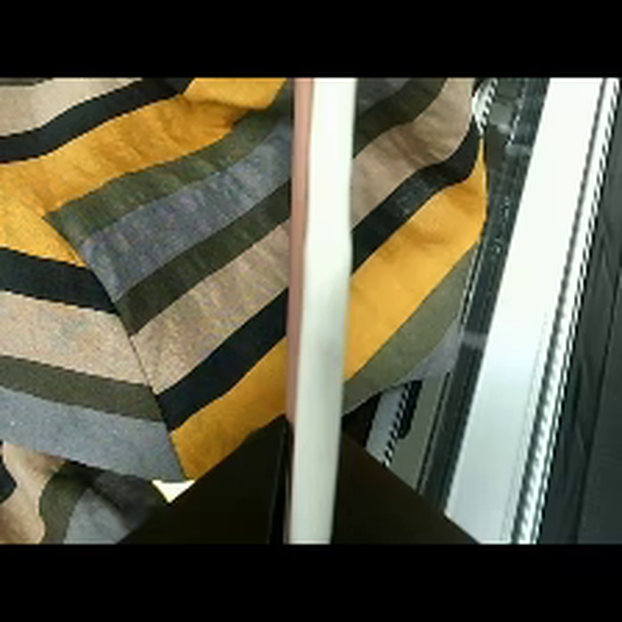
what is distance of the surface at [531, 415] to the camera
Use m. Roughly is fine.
approx. 0.30 m
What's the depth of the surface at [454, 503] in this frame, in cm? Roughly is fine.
approx. 28 cm
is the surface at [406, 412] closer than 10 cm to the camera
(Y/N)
N
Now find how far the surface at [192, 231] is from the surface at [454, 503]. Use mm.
approx. 155 mm
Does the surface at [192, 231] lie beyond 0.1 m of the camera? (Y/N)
Y
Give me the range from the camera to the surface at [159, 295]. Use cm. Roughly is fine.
approx. 24 cm
